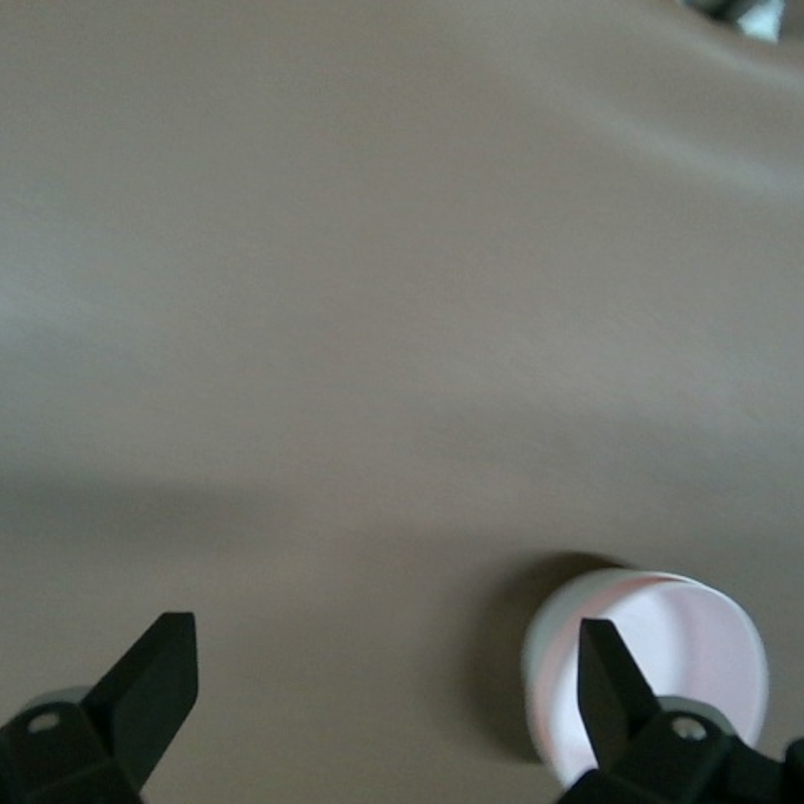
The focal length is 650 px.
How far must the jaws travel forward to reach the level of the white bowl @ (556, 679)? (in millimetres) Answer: around 122 millimetres
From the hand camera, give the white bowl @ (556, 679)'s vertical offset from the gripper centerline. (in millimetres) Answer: 70 millimetres down
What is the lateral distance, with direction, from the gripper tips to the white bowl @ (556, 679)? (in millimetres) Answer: 68 millimetres to the right
